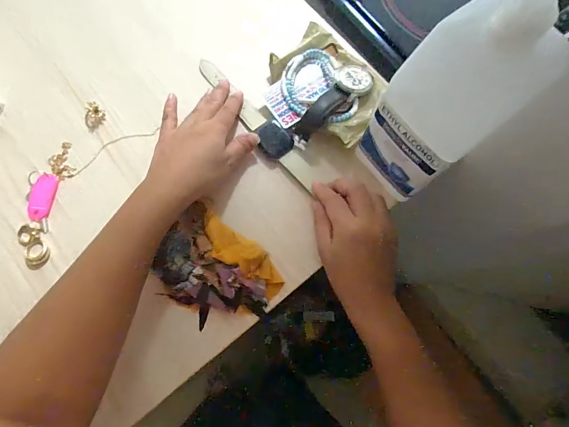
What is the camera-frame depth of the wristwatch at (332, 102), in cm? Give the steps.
Opposite edges: (291, 135), (367, 70)
Physical size parallel to the image plane ≈ 11.1 cm
Apparent size = sqrt((367 - 291)^2 + (135 - 70)^2) = 100 px
Focal length ≈ 330 px
Depth = focal length * physical size / apparent size = 330 * 11.1 / 100 = 36.6 cm
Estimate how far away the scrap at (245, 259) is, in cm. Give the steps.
Opposite edges: (204, 224), (283, 286)
Physical size parallel to the image plane ≈ 10.1 cm
Apparent size = sqrt((283 - 204)^2 + (286 - 224)^2) = 100 px
Depth = focal length * physical size / apparent size = 330 * 10.1 / 100 = 33.3 cm
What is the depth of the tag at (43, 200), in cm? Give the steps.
Opposite edges: (49, 174), (33, 221)
Physical size parallel to the image plane ≈ 5.2 cm
Apparent size = sqrt((49 - 33)^2 + (221 - 174)^2) = 50 px
Depth = focal length * physical size / apparent size = 330 * 5.2 / 50 = 34.3 cm
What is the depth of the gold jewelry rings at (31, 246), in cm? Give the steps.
Opposite edges: (29, 223), (38, 269)
Physical size parallel to the image plane ≈ 4.8 cm
Apparent size = sqrt((38 - 29)^2 + (269 - 223)^2) = 47 px
Depth = focal length * physical size / apparent size = 330 * 4.8 / 47 = 33.7 cm
